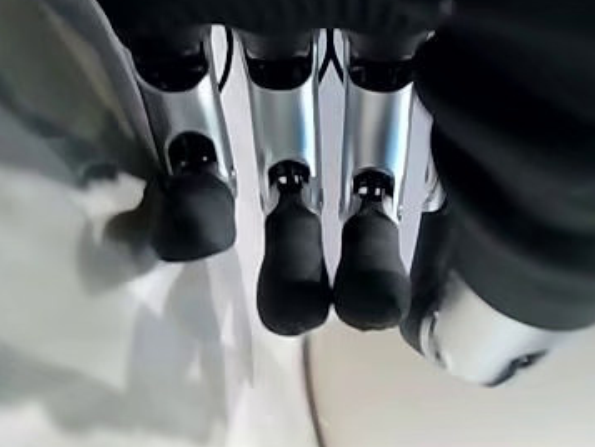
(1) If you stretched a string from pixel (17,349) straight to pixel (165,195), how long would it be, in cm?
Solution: 5.0
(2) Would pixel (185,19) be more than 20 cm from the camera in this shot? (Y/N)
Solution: N.
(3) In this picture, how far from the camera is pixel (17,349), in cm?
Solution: 6.7
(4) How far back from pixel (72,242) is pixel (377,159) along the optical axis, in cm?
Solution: 5.5
